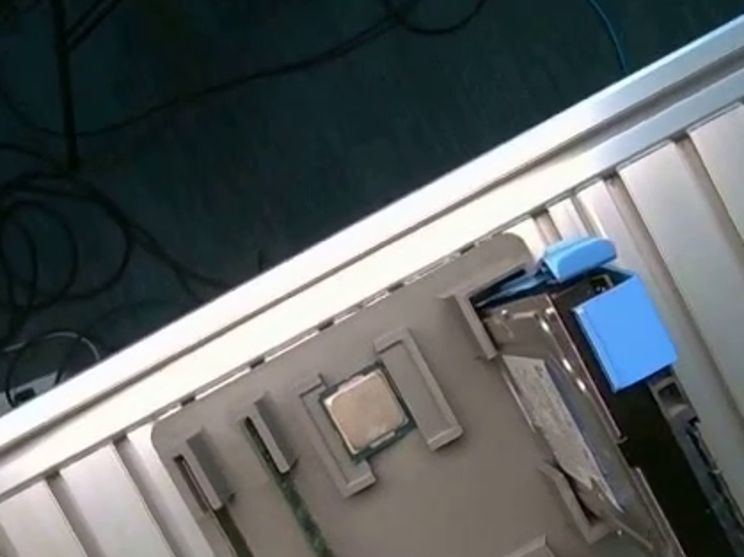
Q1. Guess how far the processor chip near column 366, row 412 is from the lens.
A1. Approximately 337 millimeters.

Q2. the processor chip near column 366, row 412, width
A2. Approximately 32 millimeters.

